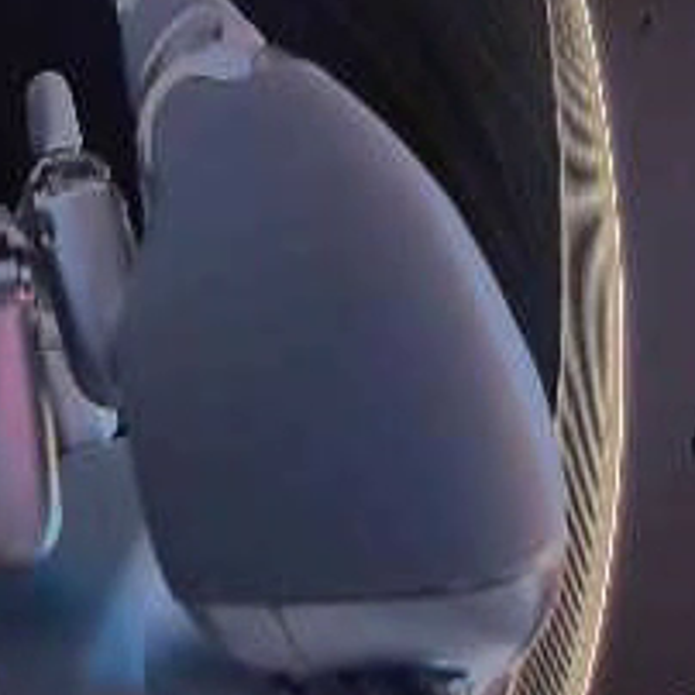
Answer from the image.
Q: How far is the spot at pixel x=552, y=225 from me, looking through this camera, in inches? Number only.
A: 64
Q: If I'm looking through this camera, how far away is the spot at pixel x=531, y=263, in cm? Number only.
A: 146
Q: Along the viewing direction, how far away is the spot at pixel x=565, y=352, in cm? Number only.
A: 157
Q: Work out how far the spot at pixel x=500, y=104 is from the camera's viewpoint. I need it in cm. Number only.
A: 143
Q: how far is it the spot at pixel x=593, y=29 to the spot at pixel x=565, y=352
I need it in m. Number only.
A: 1.27
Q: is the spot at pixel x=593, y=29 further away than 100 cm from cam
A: Yes.
